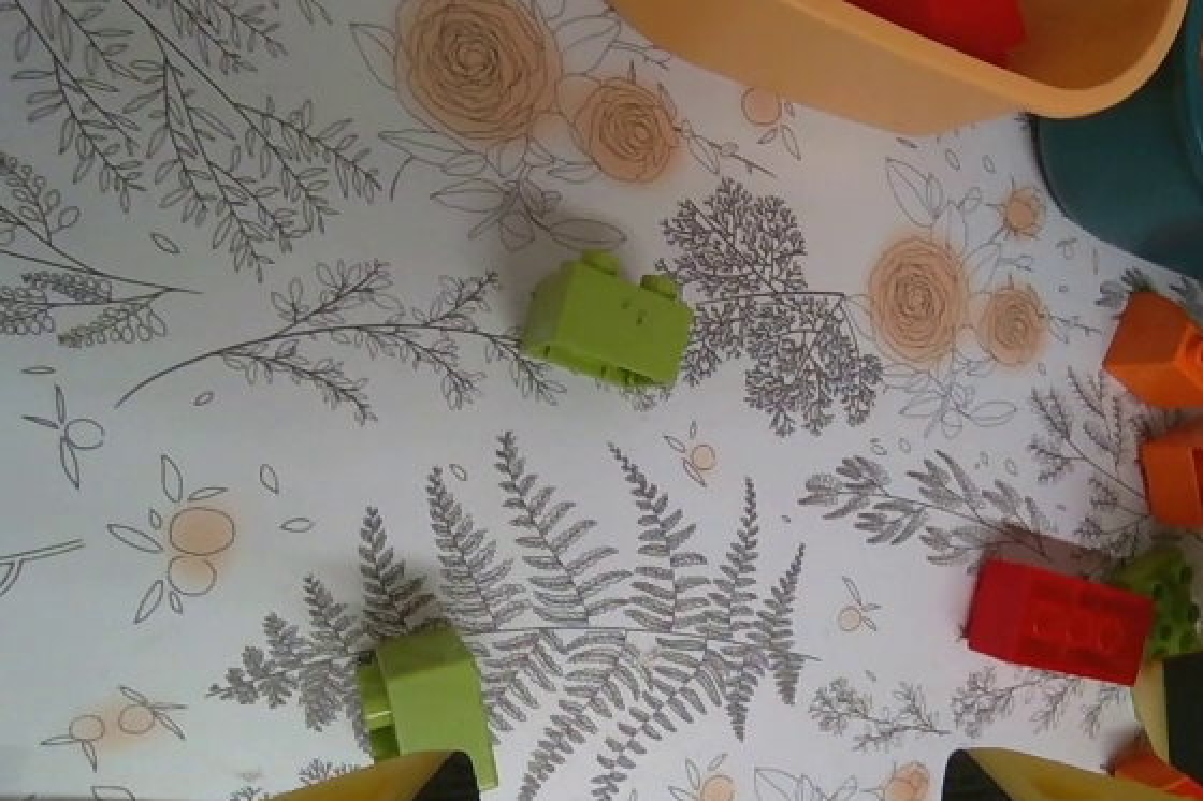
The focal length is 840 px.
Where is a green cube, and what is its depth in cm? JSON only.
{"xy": [428, 703], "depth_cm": 18.0}
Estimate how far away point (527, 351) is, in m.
0.211
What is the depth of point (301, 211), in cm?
19.0
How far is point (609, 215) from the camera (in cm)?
22.2
